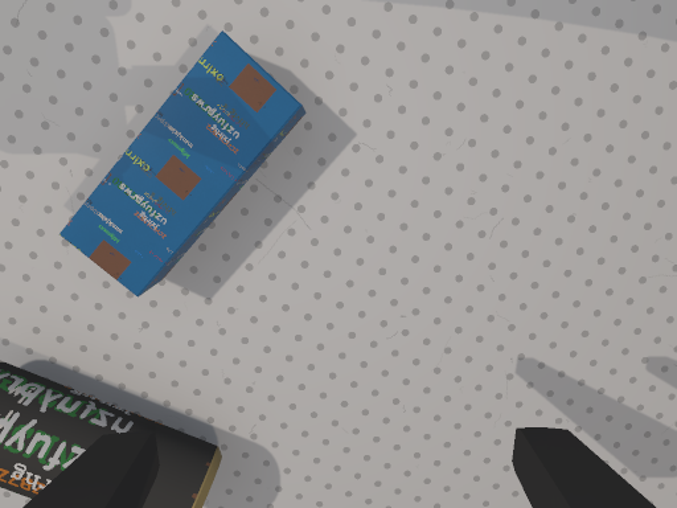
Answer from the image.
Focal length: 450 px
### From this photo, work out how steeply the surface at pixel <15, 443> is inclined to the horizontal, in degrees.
27

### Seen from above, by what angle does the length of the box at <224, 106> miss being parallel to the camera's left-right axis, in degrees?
48

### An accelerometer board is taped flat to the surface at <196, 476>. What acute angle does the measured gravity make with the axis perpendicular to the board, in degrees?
58

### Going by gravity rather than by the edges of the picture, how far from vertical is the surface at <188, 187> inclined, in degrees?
90

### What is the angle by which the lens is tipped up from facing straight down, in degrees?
12

